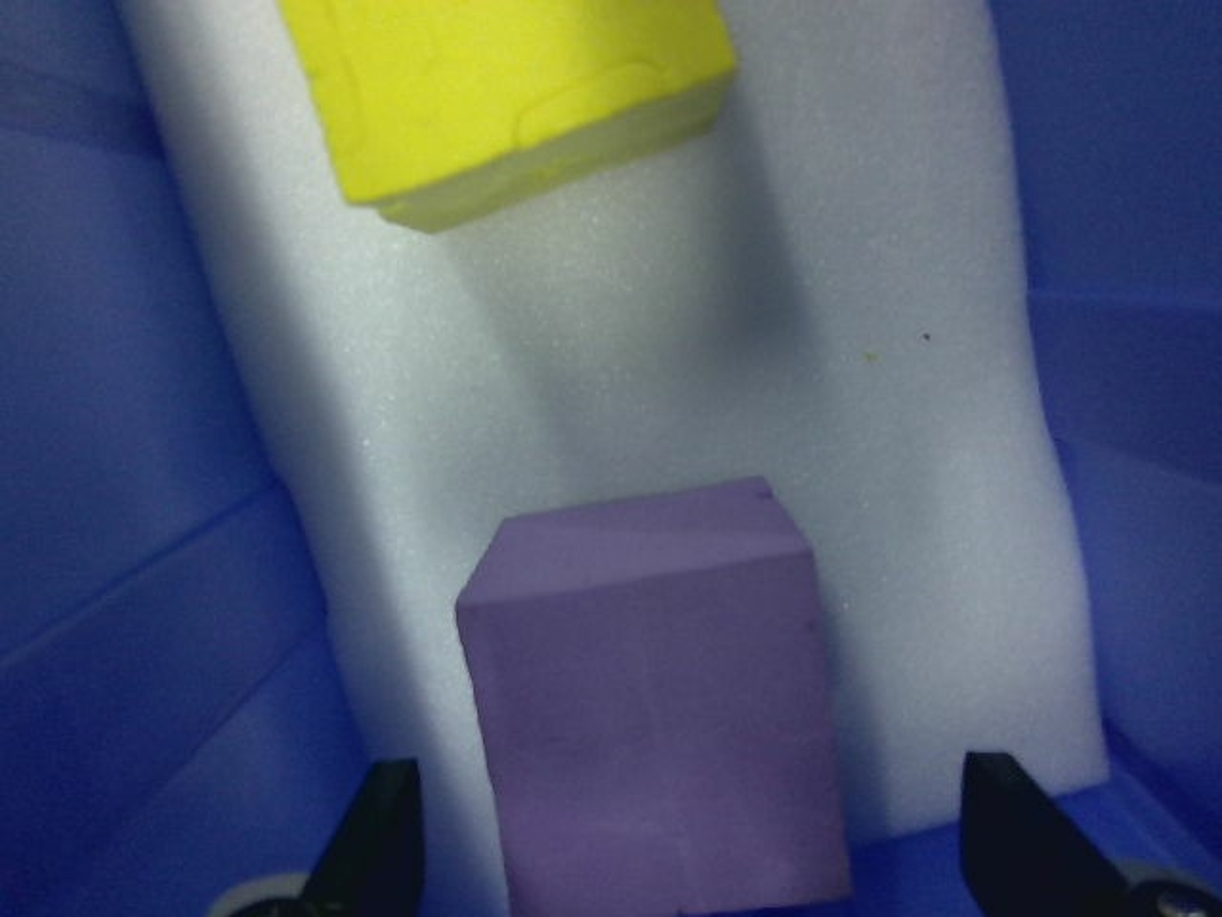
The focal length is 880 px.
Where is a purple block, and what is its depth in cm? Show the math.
Pixel: (652, 717)
Edges: (482, 734), (830, 684)
Size in the image = √((830 − 482)² + (734 − 684)²) = 352 px
Real size ≈ 5.9 cm
Depth = focal length × real size / size in the image = 880 × 5.9 / 352 = 14.8 cm
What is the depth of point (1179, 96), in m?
0.134
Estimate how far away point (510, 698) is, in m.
0.148
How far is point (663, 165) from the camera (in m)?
0.188
